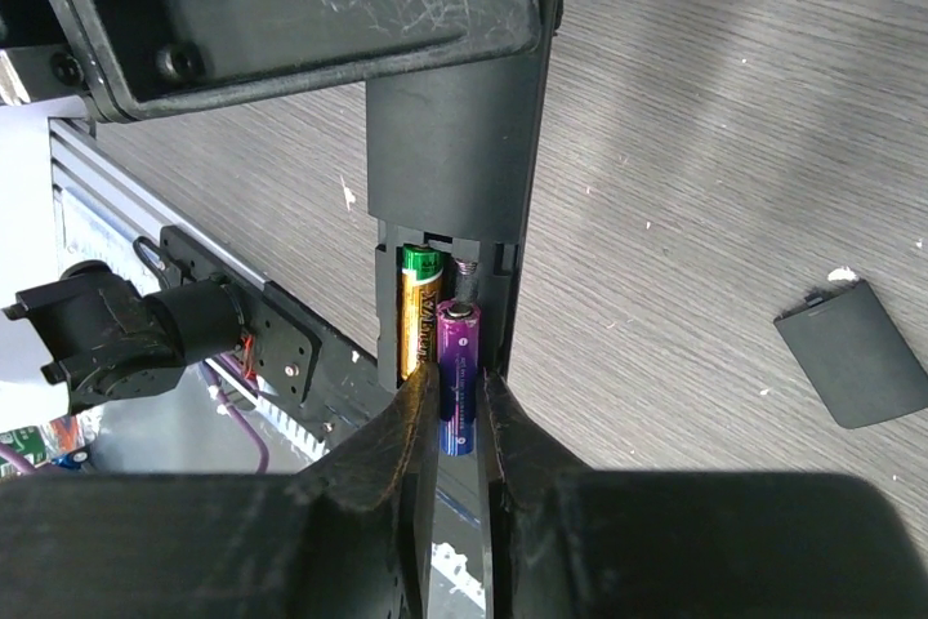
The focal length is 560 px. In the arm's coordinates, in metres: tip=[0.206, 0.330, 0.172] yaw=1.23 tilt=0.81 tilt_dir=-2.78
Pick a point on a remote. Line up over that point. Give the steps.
Remote: pixel (449, 142)
Going straight down, the gripper lands at: (644, 269)
Gap right in the image ≈ 0.007 m, after correcting for the viewing angle (in raw pixels, the point is left of the landing spot)
Gap up in the image ≈ 0.060 m
Image right, in the arm's axes = (cos(yaw), sin(yaw)) = (cos(1.23), sin(1.23)) = (0.334, 0.942)
Image up, in the arm's axes = (-sin(yaw), cos(yaw)) = (-0.942, 0.334)
Move = gap right × image right + gap up × image up = 0.007 × (0.334, 0.942) + 0.060 × (-0.942, 0.334) = (-0.054, 0.027) m
New position = tip + move = (0.206, 0.330) + (-0.054, 0.027) = (0.152, 0.357) m
Distance to move = √((-0.054)² + 0.027²) = 0.060 m
Lined up before the move (within 0.02 m)? 0.060 ≥ 0.02, so no
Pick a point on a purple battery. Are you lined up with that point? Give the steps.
Purple battery: pixel (458, 355)
Going straight down, the gripper lands at: (644, 269)
Gap right in the image ≈ 0.004 m
Gap up in the image ≈ 0.009 m, after correcting for the viewing angle (in raw pixels, the point is below the landing spot)
Image right, in the arm's axes = (cos(yaw), sin(yaw)) = (cos(1.23), sin(1.23)) = (0.334, 0.942)
Image up, in the arm's axes = (-sin(yaw), cos(yaw)) = (-0.942, 0.334)
Move = gap right × image right + gap up × image up = 0.004 × (0.334, 0.942) + 0.009 × (-0.942, 0.334) = (-0.007, 0.007) m
New position = tip + move = (0.206, 0.330) + (-0.007, 0.007) = (0.199, 0.337) m
Distance to move = √((-0.007)² + 0.007²) = 0.010 m
Lined up (within 0.02 m)? 0.010 < 0.02, so yes
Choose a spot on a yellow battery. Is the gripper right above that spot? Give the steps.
Yellow battery: pixel (416, 316)
Going straight down, the gripper lands at: (644, 269)
Gap right in the image ≈ -0.009 m
Gap up in the image ≈ 0.016 m, after correcting for the viewing angle (in raw pixels, the point is below the landing spot)
Image right, in the arm's axes = (cos(yaw), sin(yaw)) = (cos(1.23), sin(1.23)) = (0.334, 0.942)
Image up, in the arm's axes = (-sin(yaw), cos(yaw)) = (-0.942, 0.334)
Move = gap right × image right + gap up × image up = -0.009 × (0.334, 0.942) + 0.016 × (-0.942, 0.334) = (-0.018, -0.003) m
New position = tip + move = (0.206, 0.330) + (-0.018, -0.003) = (0.188, 0.327) m
Distance to move = √((-0.018)² + (-0.003)²) = 0.018 m
Lined up (within 0.02 m)? 0.018 < 0.02, so yes
